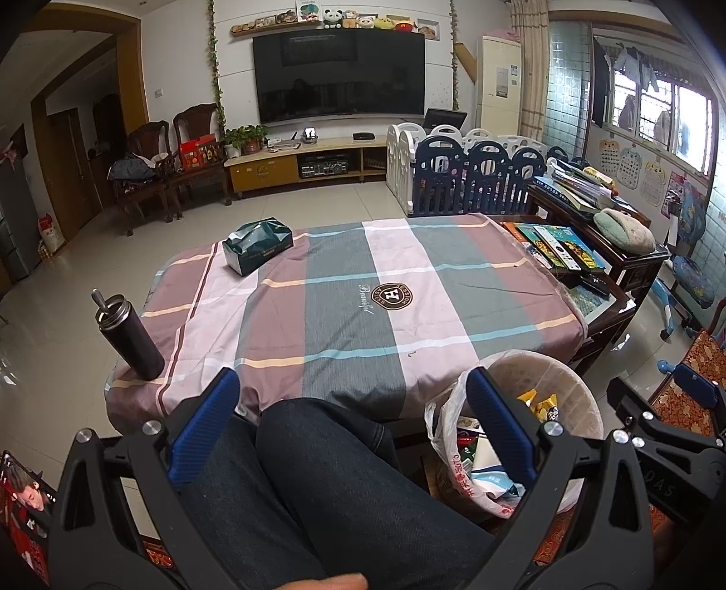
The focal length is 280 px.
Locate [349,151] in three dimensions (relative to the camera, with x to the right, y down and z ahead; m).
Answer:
(-0.017, -1.297, 2.346)

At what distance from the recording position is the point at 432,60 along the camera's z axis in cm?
207.2

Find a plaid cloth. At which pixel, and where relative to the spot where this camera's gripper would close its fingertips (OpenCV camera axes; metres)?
(364,295), offset (0.025, -0.028, 0.427)

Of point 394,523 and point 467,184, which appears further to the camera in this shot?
point 467,184

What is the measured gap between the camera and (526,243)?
25.99 inches

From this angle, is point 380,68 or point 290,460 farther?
point 380,68

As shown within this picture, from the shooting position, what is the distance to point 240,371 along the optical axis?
40.9cm

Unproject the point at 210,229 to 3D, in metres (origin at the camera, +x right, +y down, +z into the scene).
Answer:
(-1.143, -0.508, 2.019)

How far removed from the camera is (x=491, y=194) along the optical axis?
5.869ft

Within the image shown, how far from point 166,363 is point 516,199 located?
2.312 metres

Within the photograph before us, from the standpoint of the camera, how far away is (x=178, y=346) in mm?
461

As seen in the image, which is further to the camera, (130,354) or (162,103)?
(162,103)

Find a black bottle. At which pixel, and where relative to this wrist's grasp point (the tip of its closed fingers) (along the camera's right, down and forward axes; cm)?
(126, 335), offset (-35.7, 3.4, 20.3)

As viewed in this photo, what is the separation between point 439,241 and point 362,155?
1.998m

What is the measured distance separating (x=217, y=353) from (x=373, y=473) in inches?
12.72

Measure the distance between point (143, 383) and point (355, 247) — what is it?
1.890 feet

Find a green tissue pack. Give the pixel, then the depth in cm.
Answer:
(257, 242), 62.6 cm

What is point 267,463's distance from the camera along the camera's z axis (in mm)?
254

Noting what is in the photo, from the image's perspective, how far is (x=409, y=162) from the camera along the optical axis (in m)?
1.687

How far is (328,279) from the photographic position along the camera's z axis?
1.973 feet
